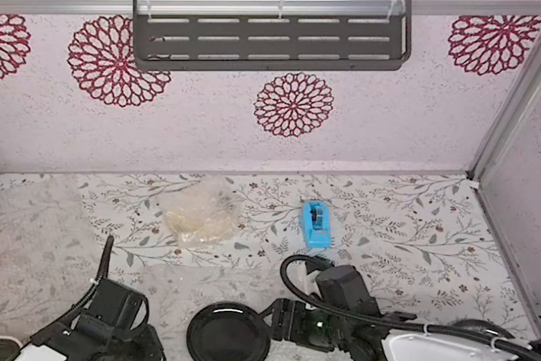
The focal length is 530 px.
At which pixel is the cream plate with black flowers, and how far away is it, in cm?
(198, 210), 111.7 cm
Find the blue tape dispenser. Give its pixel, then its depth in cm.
(317, 217), 110.6 cm
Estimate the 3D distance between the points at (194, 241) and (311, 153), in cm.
38.2
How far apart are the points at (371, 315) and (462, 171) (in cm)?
71.7
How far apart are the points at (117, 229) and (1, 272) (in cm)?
24.9
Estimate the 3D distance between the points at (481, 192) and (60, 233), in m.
0.988
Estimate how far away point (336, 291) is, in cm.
75.1
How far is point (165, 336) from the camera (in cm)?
97.8
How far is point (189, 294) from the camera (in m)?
1.036
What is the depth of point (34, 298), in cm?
103.2
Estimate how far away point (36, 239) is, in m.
1.121
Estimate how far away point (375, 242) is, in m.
1.125
